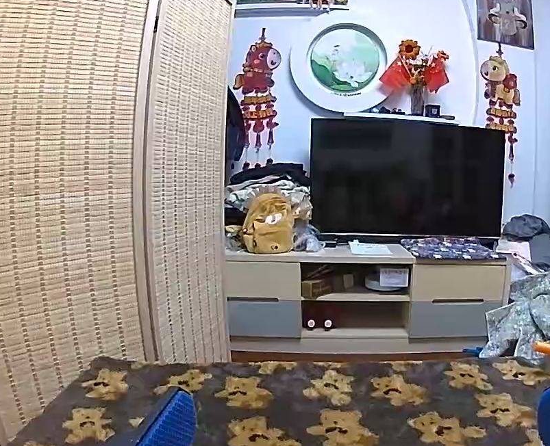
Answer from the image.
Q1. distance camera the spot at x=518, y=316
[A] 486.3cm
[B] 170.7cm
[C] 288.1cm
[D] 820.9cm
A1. B

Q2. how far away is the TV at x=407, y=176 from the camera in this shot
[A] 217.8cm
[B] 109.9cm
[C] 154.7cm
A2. A

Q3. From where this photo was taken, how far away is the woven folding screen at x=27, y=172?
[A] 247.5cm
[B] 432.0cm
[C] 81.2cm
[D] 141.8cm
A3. C

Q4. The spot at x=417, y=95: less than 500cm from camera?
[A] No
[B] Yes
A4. B

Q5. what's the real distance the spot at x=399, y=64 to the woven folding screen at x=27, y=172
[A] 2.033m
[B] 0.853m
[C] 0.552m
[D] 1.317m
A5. A

